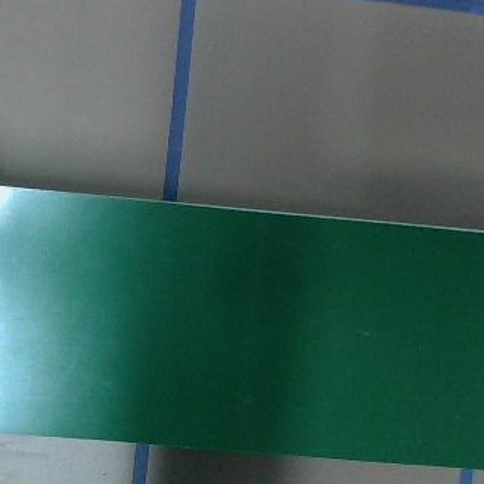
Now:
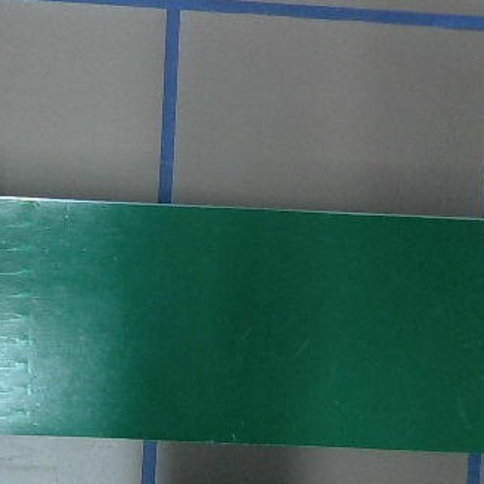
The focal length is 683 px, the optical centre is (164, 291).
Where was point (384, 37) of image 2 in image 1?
[415, 22]
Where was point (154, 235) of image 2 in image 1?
[158, 235]
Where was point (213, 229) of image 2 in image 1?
[220, 231]
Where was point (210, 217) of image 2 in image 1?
[218, 219]
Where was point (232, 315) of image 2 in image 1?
[235, 321]
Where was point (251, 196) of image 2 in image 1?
[261, 188]
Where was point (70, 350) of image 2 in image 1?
[65, 350]
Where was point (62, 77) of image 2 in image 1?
[67, 49]
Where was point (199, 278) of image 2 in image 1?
[203, 282]
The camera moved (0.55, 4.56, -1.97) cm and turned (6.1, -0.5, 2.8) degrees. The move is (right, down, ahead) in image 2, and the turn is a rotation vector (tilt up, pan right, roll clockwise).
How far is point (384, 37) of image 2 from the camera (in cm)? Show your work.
Match in image 1: (415, 22)
Lens distortion: small
With the camera's turn undone = (415, 22) rotated by (-6.1, 0.5, -2.8) degrees = (401, 91)
Parallax in y = 91 − 37 = 54 px
Pixels from centre = 91 − 291 = -200 px
Depth = (focal length × move down − pixels from centre × move ahead) ÷ parallax = (683 × 4.56 − (-200) × (-1.97)) ÷ 54 = (3114.48 − 394) ÷ 54 = 2720.48 ÷ 54 = 50.4 cm
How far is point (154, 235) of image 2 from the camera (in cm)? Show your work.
Match in image 1: (158, 235)
Lens distortion: small
With the camera's turn undone = (158, 235) rotated by (-6.1, 0.5, -2.8) degrees = (163, 308)
Parallax in y = 308 − 235 = 73 px
Pixels from centre = 308 − 291 = 17 px
Depth = (focal length × move down − pixels from centre × move ahead) ÷ parallax = (683 × 4.56 − 17 × (-1.97)) ÷ 73 = (3114.48 − (-33.49)) ÷ 73 = 3147.97 ÷ 73 = 43.1 cm
